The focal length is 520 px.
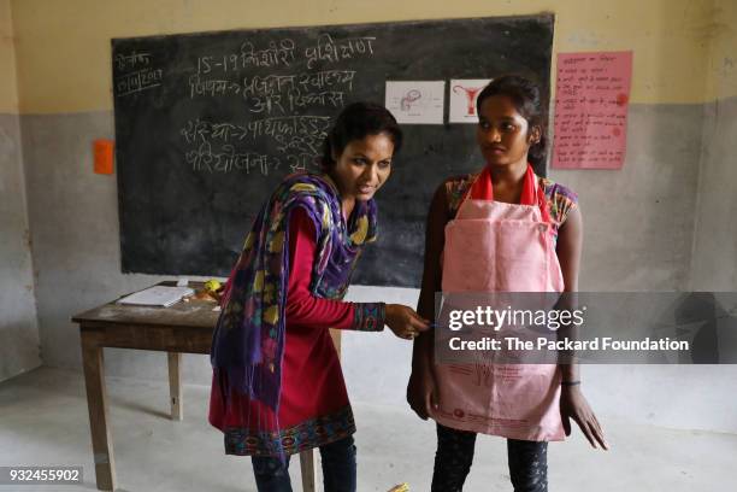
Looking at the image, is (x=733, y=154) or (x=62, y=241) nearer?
(x=733, y=154)

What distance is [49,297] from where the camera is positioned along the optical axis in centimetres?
343

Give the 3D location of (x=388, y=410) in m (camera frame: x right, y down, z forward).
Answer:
(0.11, 0.91, 2.91)

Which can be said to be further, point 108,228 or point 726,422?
point 108,228

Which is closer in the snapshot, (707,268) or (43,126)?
(707,268)

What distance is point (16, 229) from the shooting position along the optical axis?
331 cm

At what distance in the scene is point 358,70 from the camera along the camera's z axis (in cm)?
275

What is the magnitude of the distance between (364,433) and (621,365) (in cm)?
139

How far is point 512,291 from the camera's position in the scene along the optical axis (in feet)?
3.86

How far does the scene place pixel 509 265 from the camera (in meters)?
1.17

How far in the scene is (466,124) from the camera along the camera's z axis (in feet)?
8.79

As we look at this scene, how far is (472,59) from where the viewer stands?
262cm

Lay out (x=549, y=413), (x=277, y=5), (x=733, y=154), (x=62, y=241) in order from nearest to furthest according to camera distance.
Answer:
(x=549, y=413)
(x=733, y=154)
(x=277, y=5)
(x=62, y=241)

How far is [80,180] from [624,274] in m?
3.18

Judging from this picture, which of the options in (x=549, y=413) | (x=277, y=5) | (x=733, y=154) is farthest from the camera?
(x=277, y=5)

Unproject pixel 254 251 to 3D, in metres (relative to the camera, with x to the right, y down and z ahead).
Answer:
(-0.27, 0.01, 1.26)

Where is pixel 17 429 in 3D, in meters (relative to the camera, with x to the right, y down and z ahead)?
(-1.75, 0.91, 2.61)

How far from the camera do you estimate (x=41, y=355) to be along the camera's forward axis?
3508mm

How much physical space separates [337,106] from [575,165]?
1.25m

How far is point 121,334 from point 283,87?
1538 mm

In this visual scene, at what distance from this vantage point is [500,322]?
3.93ft

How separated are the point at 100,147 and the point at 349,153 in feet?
8.18

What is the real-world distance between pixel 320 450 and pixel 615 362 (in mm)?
1850
